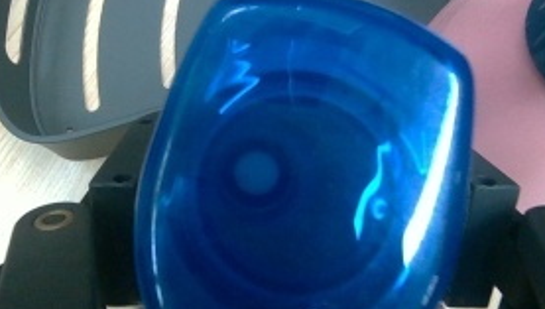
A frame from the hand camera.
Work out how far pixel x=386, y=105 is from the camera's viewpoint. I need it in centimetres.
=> Around 7.1 cm.
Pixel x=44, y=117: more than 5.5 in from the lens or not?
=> yes
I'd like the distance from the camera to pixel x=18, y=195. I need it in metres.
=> About 0.198 m.
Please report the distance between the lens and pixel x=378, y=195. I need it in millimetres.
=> It's about 70 mm away.
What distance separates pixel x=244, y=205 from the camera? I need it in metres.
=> It's about 0.070 m away.
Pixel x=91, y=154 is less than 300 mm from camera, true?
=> yes
